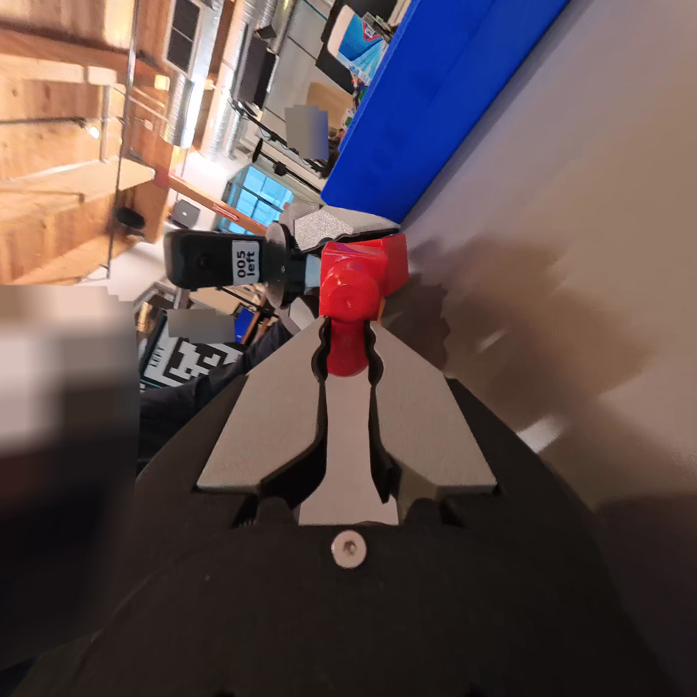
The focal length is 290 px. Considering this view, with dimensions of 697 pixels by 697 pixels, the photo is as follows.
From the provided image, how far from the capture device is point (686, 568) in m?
0.07

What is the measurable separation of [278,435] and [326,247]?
0.326 ft

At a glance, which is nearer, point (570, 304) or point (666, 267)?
point (666, 267)

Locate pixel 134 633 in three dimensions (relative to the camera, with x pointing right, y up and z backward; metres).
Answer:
(-0.030, -0.040, -0.041)

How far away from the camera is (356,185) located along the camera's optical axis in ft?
1.09

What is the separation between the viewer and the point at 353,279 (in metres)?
0.13

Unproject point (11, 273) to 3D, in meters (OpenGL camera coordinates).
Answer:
(-3.810, 0.842, -3.302)

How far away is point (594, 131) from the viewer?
0.507 ft

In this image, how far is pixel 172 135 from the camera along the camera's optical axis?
3846 mm

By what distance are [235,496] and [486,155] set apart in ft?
1.00

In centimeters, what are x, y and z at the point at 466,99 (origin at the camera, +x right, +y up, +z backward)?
(11.2, 23.7, -27.8)

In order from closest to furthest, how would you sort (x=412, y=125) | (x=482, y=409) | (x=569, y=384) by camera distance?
(x=482, y=409) → (x=569, y=384) → (x=412, y=125)

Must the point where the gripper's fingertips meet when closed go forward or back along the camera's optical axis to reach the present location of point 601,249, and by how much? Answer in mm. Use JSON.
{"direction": "back", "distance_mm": 28}

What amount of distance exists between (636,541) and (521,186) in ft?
0.64

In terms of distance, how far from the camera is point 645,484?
0.275 ft

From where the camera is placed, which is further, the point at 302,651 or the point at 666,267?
the point at 666,267

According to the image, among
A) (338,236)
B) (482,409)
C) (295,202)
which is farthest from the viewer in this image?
(295,202)

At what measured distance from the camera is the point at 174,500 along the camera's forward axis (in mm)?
60

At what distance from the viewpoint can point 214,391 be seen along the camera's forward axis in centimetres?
47.4

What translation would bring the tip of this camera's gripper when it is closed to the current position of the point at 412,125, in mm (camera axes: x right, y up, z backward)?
(65, 208, -139)

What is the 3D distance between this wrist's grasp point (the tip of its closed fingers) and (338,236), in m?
0.07

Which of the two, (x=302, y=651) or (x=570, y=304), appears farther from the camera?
(x=570, y=304)

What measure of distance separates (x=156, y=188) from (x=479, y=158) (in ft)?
19.25

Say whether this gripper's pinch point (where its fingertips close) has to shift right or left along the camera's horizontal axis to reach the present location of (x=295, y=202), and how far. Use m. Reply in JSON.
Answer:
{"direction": "left", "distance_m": 0.041}

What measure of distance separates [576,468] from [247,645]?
109 millimetres

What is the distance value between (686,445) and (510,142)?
236 mm

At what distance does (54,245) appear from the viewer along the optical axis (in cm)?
373.4
